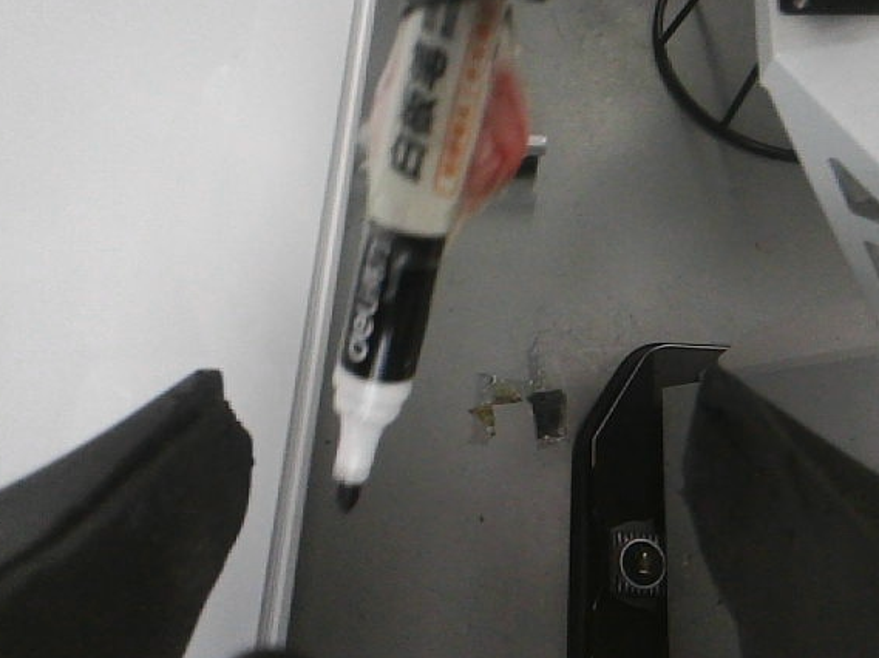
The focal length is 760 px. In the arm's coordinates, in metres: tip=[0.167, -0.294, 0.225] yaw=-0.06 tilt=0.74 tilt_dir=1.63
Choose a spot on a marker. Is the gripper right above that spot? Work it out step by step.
Marker: pixel (434, 85)
Spot straight below the gripper: (517, 556)
Offset right in the picture ≈ -0.007 m
Offset up in the picture ≈ 0.064 m
Picture right, in the arm's axes = (cos(yaw), sin(yaw)) = (cos(-0.06), sin(-0.06)) = (0.998, -0.060)
Picture up, in the arm's axes = (-sin(yaw), cos(yaw)) = (0.060, 0.998)
Move = offset right * picture right + offset up * picture up = -0.007 * (0.998, -0.060) + 0.064 * (0.060, 0.998) = (-0.003, 0.064) m
Goal = tip + move = (0.167, -0.294) + (-0.003, 0.064) = (0.164, -0.230) m
Length of the move = sqrt((-0.003)^2 + 0.064^2) = 0.064 m
Lined up (within 0.02 m)? 0.064 >= 0.02, so no
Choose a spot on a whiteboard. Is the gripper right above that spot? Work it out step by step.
Whiteboard: pixel (159, 59)
Spot straight below the gripper: (517, 556)
Offset right in the picture ≈ -0.143 m
Offset up in the picture ≈ 0.179 m
Picture right, in the arm's axes = (cos(yaw), sin(yaw)) = (cos(-0.06), sin(-0.06)) = (0.998, -0.060)
Picture up, in the arm's axes = (-sin(yaw), cos(yaw)) = (0.060, 0.998)
Move = offset right * picture right + offset up * picture up = -0.143 * (0.998, -0.060) + 0.179 * (0.060, 0.998) = (-0.132, 0.187) m
Goal = tip + move = (0.167, -0.294) + (-0.132, 0.187) = (0.035, -0.107) m
Length of the move = sqrt((-0.132)^2 + 0.187^2) = 0.229 m
Lined up (within 0.02 m)? 0.229 >= 0.02, so no
